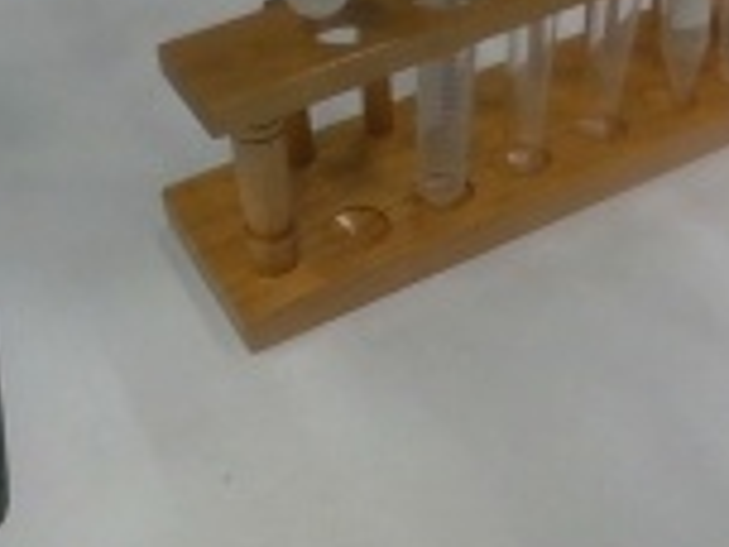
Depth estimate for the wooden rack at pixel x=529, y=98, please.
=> Approx. 31.6 cm
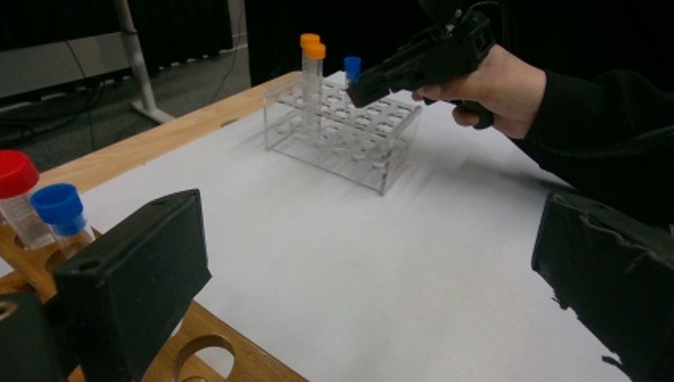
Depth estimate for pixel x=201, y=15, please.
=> Approx. 225.9 cm
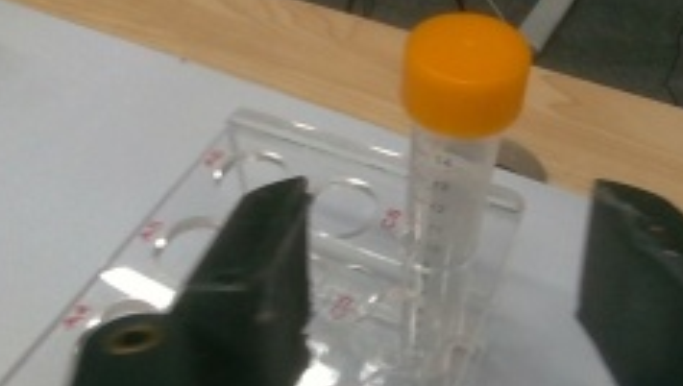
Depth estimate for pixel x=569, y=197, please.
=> Approx. 23.5 cm
